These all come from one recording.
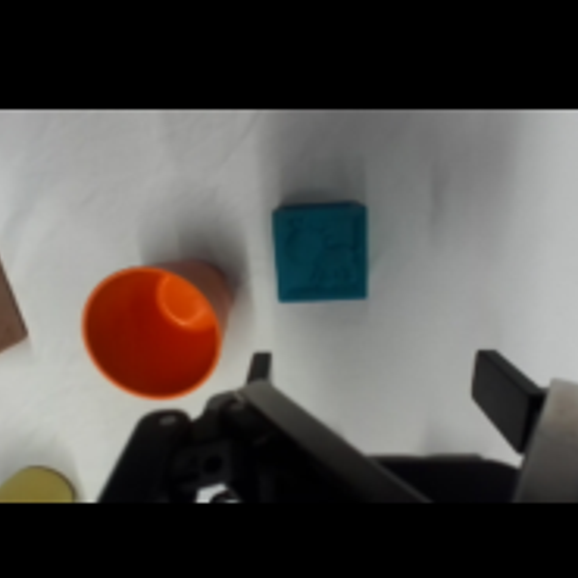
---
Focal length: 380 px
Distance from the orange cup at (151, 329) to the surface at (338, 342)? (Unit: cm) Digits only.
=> 13.4
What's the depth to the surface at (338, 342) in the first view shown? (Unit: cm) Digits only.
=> 28.1
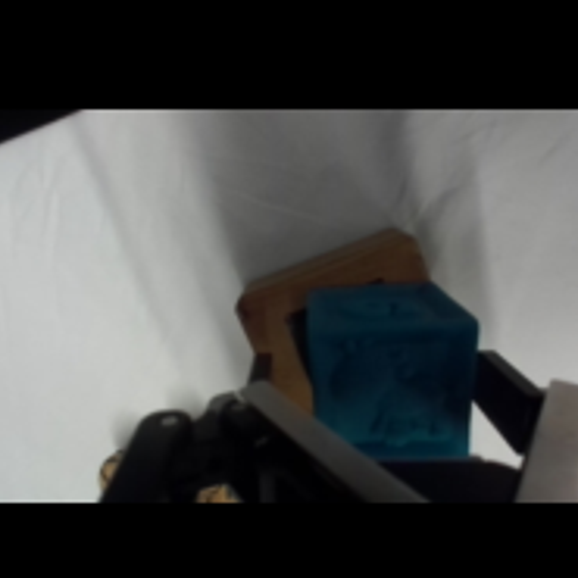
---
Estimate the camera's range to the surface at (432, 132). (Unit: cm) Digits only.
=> 18.3
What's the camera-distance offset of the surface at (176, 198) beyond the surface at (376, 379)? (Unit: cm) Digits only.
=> 7.5
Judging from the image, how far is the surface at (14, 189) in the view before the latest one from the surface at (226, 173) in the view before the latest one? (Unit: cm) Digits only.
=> 14.9
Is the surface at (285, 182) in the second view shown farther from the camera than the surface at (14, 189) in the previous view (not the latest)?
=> Nope
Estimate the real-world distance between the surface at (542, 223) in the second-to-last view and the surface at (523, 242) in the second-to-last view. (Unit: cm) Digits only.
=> 1.6
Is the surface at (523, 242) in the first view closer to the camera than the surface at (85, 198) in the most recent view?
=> Nope
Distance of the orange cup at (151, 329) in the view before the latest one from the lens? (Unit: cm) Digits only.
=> 26.3
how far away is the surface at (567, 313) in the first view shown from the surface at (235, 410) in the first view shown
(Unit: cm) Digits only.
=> 27.0
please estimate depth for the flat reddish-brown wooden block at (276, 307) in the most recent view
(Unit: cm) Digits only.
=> 17.0
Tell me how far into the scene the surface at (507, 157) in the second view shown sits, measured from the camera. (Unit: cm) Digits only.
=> 18.3
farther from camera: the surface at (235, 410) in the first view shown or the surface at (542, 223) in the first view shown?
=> surface at (542, 223) in the first view shown
